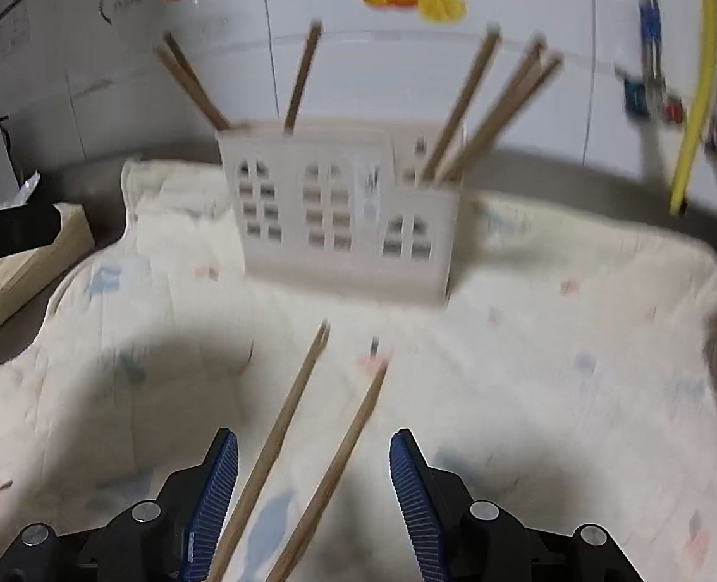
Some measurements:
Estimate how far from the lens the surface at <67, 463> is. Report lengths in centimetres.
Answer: 18.7
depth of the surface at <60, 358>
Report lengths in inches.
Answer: 10.6
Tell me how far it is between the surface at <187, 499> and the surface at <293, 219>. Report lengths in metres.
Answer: 0.258
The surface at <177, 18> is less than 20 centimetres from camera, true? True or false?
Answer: false
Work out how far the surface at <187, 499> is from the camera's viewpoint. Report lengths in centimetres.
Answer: 7.4
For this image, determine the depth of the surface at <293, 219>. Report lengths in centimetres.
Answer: 30.9
